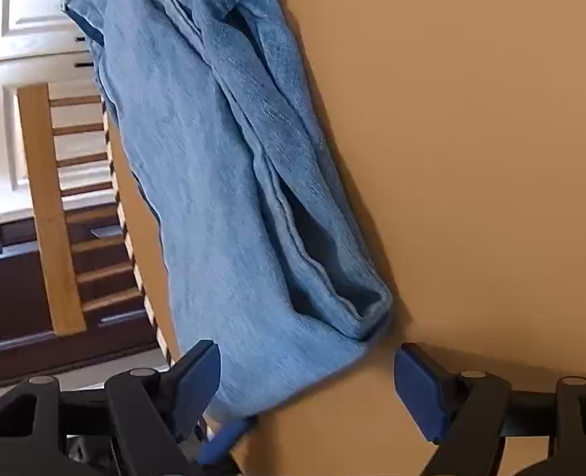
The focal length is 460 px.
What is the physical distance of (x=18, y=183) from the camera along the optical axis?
1.138 meters

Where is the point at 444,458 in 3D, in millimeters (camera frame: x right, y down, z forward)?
(23, 34, 63)

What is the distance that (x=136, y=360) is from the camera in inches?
83.56

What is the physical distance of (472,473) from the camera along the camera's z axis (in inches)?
2.31

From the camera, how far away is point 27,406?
0.076m

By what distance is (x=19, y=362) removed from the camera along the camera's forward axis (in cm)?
180.8

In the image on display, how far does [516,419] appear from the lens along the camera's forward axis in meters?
0.081

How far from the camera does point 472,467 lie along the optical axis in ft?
0.197

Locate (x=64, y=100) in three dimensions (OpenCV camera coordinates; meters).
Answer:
(-0.609, -0.367, 1.087)

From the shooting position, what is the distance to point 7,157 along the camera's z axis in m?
1.094

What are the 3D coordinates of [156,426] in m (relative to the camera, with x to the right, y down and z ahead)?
(-0.024, 0.032, 0.074)

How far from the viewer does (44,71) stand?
3.426 ft
